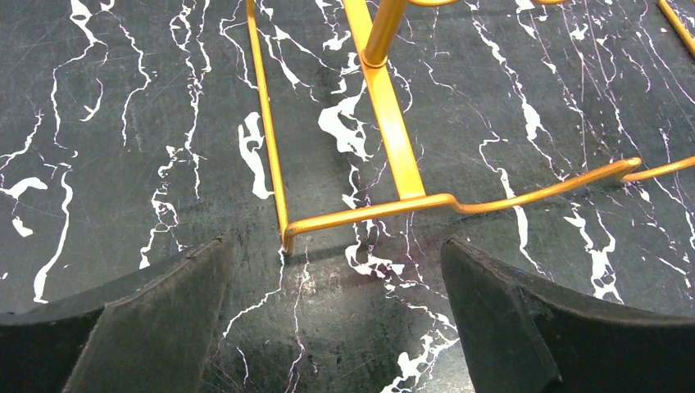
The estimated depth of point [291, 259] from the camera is 175 millimeters.
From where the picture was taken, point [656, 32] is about 281 millimeters away.
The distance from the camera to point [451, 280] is 138 millimeters.
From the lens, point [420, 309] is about 176 millimeters away.
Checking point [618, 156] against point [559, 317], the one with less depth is point [559, 317].
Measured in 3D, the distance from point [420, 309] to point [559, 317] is 110 millimeters.
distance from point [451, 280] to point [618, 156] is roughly 178 millimeters
